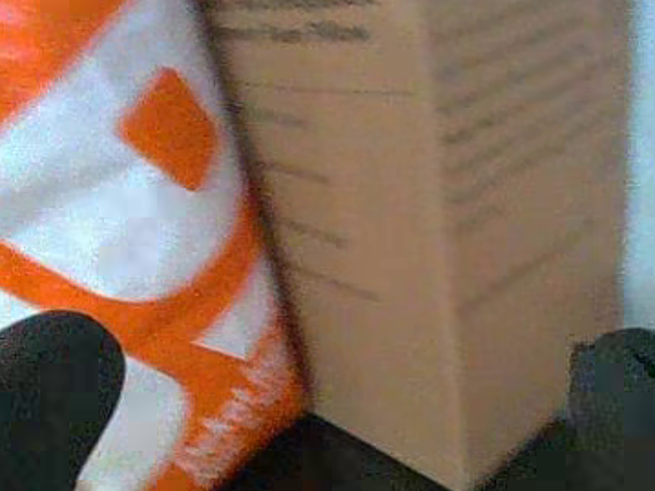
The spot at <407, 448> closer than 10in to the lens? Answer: nope
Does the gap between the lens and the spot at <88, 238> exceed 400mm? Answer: nope
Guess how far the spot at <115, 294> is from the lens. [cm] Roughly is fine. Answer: It's 36cm away.
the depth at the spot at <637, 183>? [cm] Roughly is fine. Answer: Somewhere near 45cm.
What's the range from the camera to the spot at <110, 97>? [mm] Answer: Close to 330mm.
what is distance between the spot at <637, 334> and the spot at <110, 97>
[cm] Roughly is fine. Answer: approx 28cm
